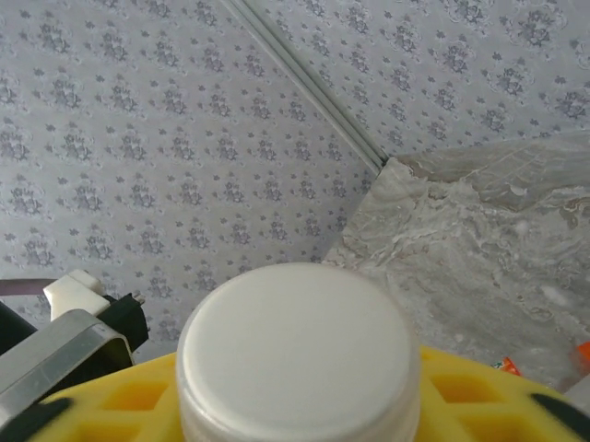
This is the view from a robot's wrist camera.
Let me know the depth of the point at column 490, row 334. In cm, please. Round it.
42 centimeters.
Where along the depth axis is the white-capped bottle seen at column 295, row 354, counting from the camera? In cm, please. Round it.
6 centimeters.
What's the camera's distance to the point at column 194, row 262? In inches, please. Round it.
28 inches.
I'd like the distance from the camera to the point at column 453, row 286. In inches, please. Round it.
19 inches.
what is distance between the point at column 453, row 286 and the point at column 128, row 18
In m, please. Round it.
0.69 meters.
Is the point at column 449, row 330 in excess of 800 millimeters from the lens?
Nope.
